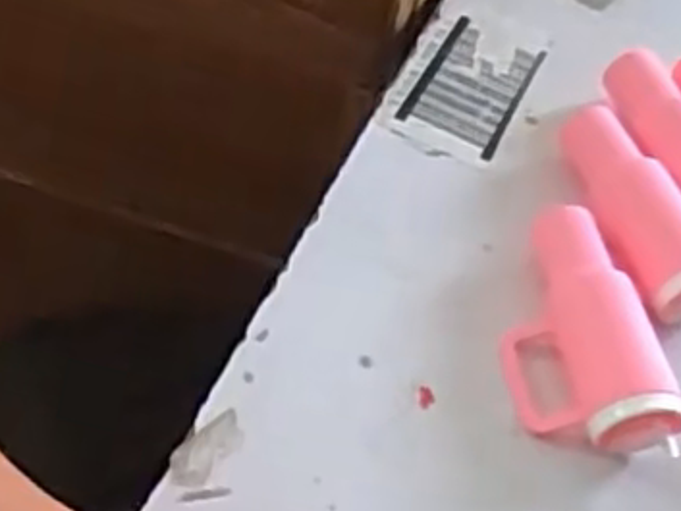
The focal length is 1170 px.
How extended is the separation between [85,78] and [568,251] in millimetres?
277

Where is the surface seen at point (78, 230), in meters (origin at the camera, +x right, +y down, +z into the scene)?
(-0.144, -0.014, 0.634)

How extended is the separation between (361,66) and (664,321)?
0.584 feet

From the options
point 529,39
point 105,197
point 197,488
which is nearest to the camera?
point 197,488

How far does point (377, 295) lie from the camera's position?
39.6cm

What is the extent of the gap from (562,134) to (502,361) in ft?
0.330

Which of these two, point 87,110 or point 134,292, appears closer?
point 87,110

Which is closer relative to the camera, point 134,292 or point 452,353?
point 452,353

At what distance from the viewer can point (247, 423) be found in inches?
14.34

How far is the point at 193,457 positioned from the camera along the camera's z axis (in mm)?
350

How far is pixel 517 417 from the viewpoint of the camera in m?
0.380

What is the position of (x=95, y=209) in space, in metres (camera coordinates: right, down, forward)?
(-0.132, -0.025, 0.622)

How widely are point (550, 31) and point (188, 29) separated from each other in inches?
6.26

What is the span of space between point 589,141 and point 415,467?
0.145 metres

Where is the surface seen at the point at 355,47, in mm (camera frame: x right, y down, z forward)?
(7, -90, 504)

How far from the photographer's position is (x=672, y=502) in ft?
1.224

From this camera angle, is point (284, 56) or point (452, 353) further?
point (284, 56)

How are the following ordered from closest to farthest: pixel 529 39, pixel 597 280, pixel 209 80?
pixel 597 280, pixel 529 39, pixel 209 80

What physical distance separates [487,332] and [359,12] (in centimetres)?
16.1

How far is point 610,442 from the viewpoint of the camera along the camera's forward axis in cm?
36.9

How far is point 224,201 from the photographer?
599 mm

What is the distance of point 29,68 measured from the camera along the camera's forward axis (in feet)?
1.875

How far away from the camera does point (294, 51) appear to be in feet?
1.688
